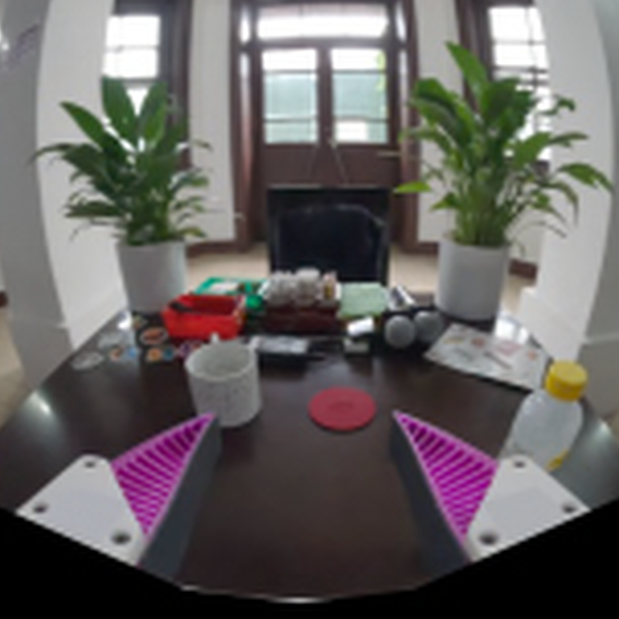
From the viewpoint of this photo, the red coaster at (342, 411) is 0.465 m away.
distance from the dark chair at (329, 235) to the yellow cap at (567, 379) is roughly 0.942 m
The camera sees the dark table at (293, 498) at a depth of 0.339 m.
